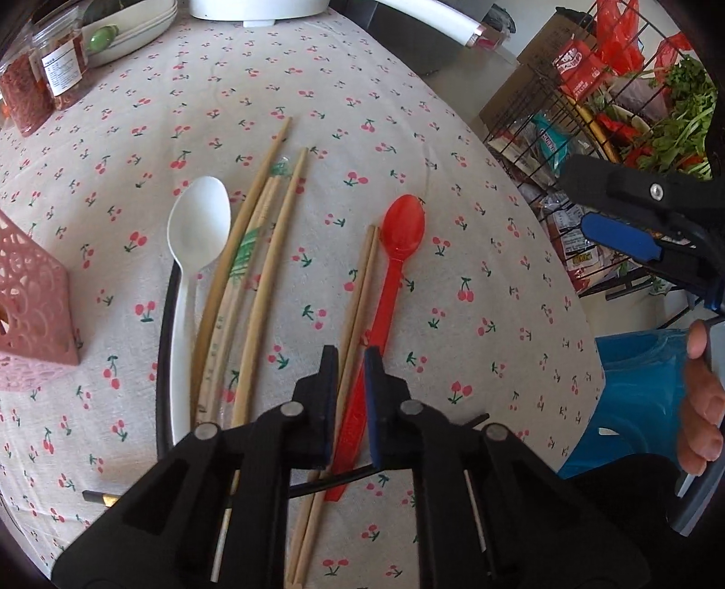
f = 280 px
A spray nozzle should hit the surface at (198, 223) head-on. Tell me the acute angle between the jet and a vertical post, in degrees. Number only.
28

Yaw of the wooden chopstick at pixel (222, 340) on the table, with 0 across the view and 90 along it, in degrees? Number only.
81

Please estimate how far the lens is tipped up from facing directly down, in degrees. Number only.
24

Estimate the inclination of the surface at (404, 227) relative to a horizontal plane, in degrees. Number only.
15

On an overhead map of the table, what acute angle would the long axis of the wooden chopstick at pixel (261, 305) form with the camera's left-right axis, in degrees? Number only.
82

